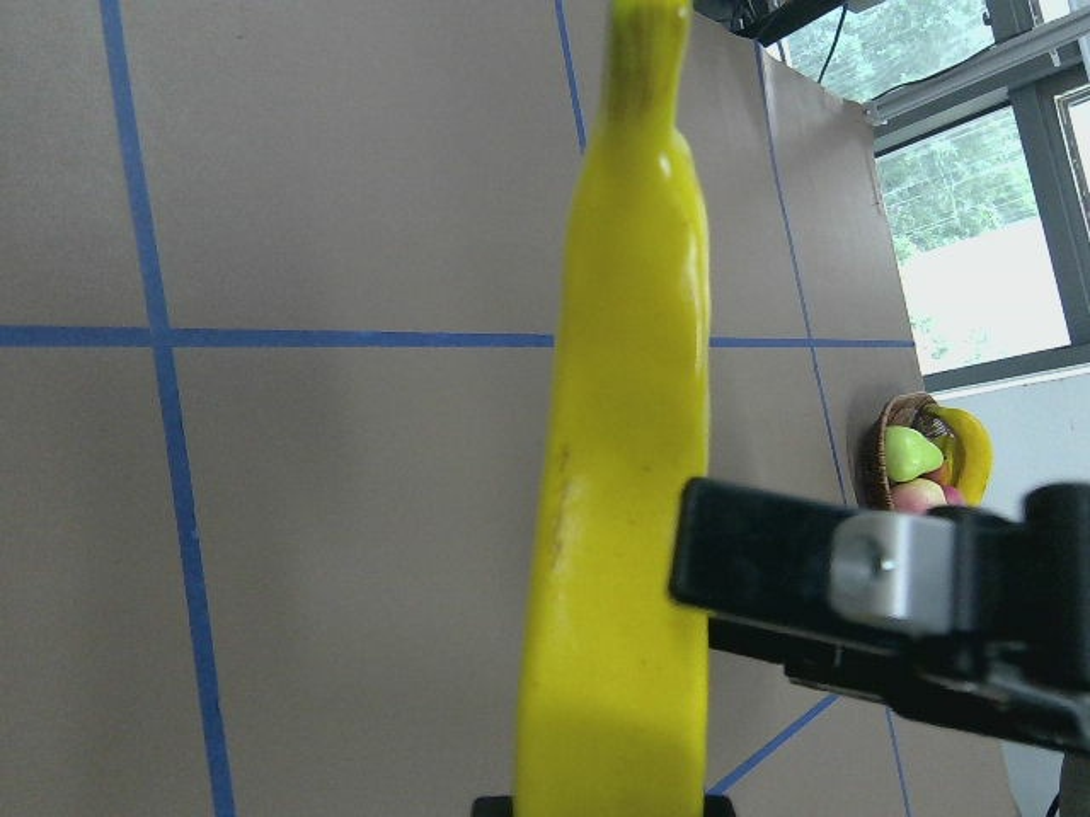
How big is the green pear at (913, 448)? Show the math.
Physical size ~ 6.2 cm
Edge pixels: (913, 429), (913, 479)
Apparent size = 479 - 429 = 50 px
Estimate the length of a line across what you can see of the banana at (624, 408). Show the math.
Physical size ~ 2.8 cm
Edge pixels: (552, 406), (707, 412)
Apparent size = sqrt((707 - 552)**2 + (412 - 406)**2) = 155 px
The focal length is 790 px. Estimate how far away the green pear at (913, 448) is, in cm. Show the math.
Depth = focal length * physical size / apparent size = 790 * 6.2 / 50 = 98.0 cm
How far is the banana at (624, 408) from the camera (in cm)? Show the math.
Depth = focal length * physical size / apparent size = 790 * 2.8 / 155 = 14.3 cm
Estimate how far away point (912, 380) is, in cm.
123.2
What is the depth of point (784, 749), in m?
0.766
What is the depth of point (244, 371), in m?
0.437
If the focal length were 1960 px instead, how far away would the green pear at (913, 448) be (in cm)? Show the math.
Depth = focal length * physical size / apparent size = 1960 * 6.2 / 50 = 243.0 cm
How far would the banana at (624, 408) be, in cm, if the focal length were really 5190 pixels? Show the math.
Depth = focal length * physical size / apparent size = 5190 * 2.8 / 155 = 93.8 cm
